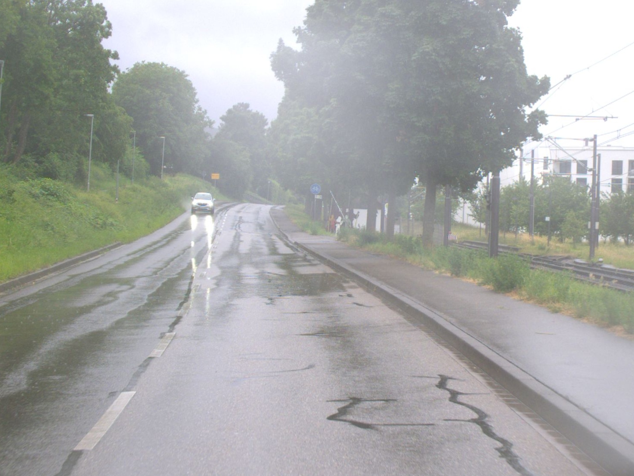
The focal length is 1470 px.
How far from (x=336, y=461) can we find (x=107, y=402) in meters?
3.18

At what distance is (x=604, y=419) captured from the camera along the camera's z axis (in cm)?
1008

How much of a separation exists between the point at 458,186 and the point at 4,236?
15.5 m

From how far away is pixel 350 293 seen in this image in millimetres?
27459

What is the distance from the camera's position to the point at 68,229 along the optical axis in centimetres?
4569

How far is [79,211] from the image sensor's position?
54.5m

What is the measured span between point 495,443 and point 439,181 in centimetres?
3616

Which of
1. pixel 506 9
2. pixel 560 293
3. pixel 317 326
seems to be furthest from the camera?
pixel 506 9

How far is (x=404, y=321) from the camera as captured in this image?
20.6 metres

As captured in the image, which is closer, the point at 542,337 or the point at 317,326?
the point at 542,337

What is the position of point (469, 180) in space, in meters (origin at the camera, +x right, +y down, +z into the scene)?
(4.53, -1.68, 43.66)

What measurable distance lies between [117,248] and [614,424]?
130 ft

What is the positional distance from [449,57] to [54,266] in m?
14.4

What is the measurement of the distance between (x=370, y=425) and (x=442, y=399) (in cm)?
167

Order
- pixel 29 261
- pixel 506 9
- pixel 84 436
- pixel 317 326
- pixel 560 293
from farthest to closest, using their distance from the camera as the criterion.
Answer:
pixel 506 9, pixel 29 261, pixel 560 293, pixel 317 326, pixel 84 436

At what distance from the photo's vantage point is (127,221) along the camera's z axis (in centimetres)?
6226

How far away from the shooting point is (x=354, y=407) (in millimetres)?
11624

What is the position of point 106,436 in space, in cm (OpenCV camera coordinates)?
(-142, 133, 997)

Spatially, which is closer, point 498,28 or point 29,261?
point 29,261

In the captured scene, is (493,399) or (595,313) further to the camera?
(595,313)

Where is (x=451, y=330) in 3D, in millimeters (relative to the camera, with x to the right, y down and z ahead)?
(1632, 1116, 17807)

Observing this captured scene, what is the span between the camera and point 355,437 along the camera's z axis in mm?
10037

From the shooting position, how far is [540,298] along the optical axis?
23009 millimetres
